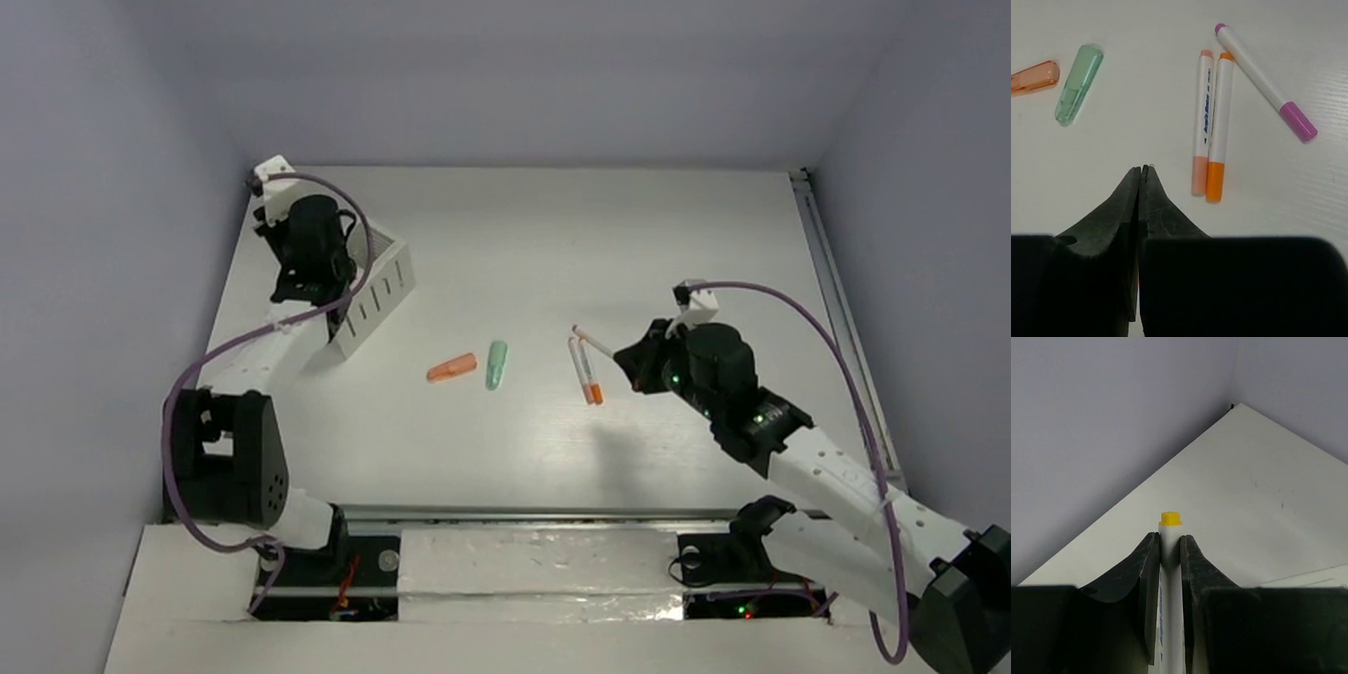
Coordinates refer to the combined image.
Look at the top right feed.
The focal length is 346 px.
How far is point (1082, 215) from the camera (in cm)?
32.8
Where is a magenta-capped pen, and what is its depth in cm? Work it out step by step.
Position in the image: (1264, 81)
Opposite edges: (1217, 25), (1312, 139)
Size in pixels = sqrt((1312 - 1217)^2 + (139 - 25)^2) = 148 px
True size ≈ 12.2 cm
Depth = focal length * true size / size in pixels = 346 * 12.2 / 148 = 28.5 cm
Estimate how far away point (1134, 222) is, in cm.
9.1
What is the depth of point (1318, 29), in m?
0.263
